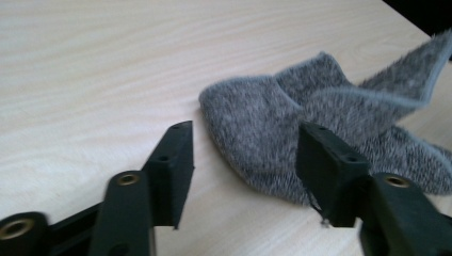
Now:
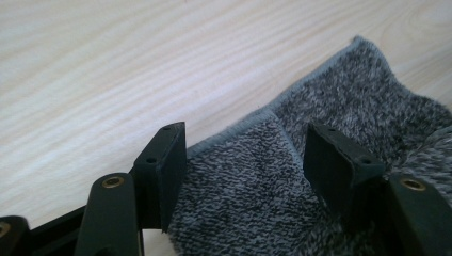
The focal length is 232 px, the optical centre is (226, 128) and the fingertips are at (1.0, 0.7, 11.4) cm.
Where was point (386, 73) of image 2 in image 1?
[340, 74]
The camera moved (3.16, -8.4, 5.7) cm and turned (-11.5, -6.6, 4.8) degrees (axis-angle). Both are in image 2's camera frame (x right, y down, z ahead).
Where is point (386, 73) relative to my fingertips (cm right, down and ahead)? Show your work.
Same point in image 1: (340, 74)
Lens distortion: small
Corrected for the turn = (340, 74) rotated by (11.5, 6.6, -4.8) degrees = (378, 3)
Parallax in y = 3 - 73 = -70 px
Pixels from centre = 3 - 128 = -125 px
Depth = (focal length * move down - pixels from centre * move ahead) / parallax = (232 * (-8.4) - (-125) * 5.7) / (-70) = (-1948.8 - (-712.5)) / (-70) = -1236.3 / (-70) = 17.7 cm
Right of the camera ≈ 12.4 cm
Down from the camera ≈ -4.2 cm
Offset = (right, down, depth) - fingertips = (12.4, -4.2, 17.7) - (1.0, 0.7, 11.4) = (11.4, -4.9, 6.3) cm
Is that point where the fingertips would close? no
